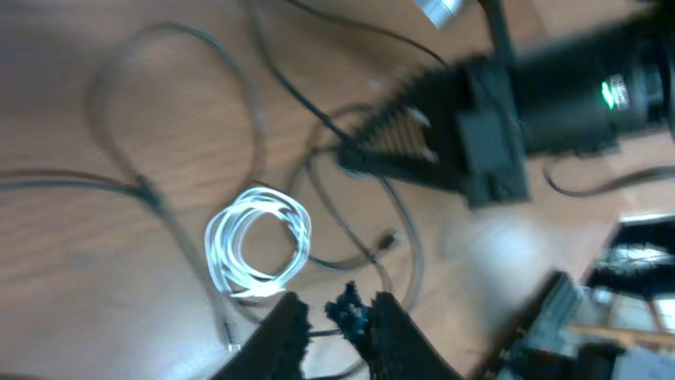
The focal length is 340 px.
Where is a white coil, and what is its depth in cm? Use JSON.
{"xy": [261, 201], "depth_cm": 37.5}
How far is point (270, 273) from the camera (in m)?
0.365
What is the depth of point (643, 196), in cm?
77.1
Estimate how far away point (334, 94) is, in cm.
45.1
